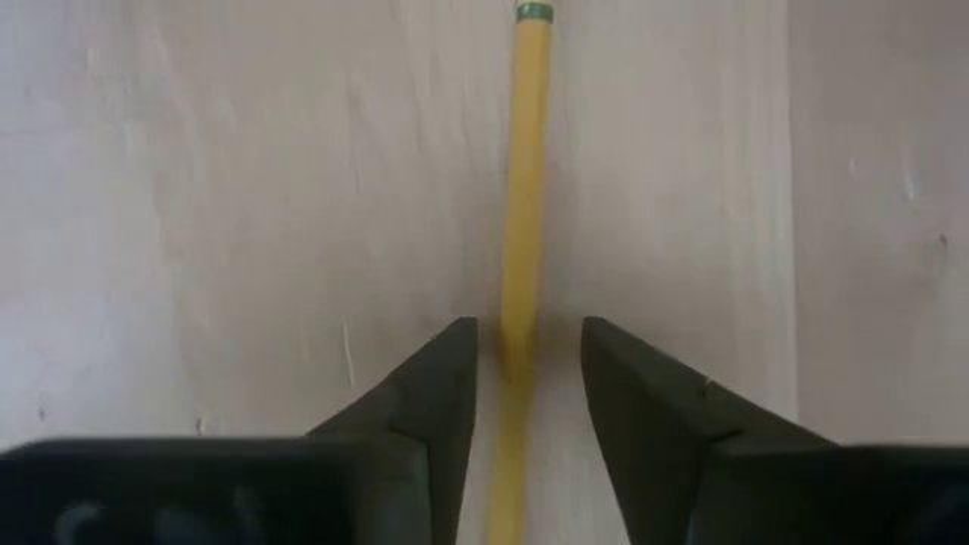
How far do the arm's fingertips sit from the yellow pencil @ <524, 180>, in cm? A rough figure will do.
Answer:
approx 4 centimeters
